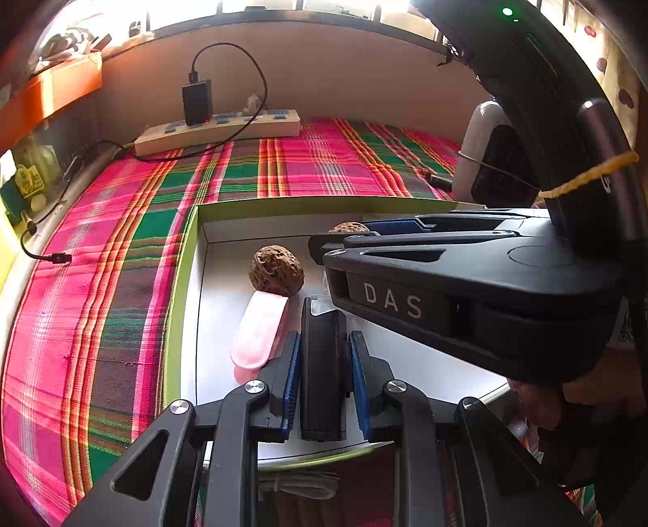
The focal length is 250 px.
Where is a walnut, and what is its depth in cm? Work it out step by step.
Position in the image: (275, 271)
Edges: (251, 264), (303, 275)
Span in pixels = √((303 − 251)² + (275 − 264)²) = 53 px
Physical span ≈ 2.9 cm
Distance from the camera = focal length × physical span ÷ span in pixels = 250 × 2.9 ÷ 53 = 13.7 cm
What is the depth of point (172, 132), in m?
0.269
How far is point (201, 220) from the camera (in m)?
0.151
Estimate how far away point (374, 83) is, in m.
0.362
